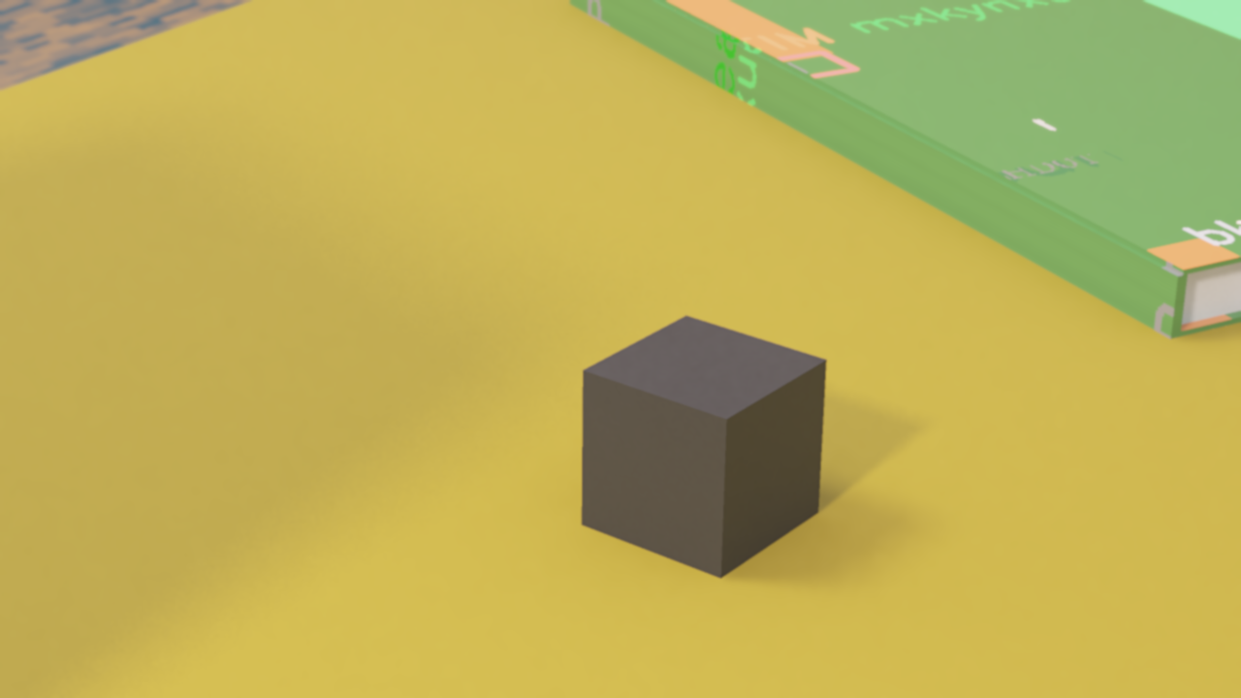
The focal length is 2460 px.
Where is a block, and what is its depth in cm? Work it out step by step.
Pixel: (702, 444)
Edges: (582, 440), (821, 453)
Size in pixels = √((821 - 582)² + (453 - 440)²) = 239 px
True size ≈ 3.2 cm
Distance from the camera = focal length · true size / size in pixels = 2460 · 3.2 / 239 = 32.9 cm
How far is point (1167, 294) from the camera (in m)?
0.39
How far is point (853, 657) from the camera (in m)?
0.30
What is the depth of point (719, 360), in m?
0.33
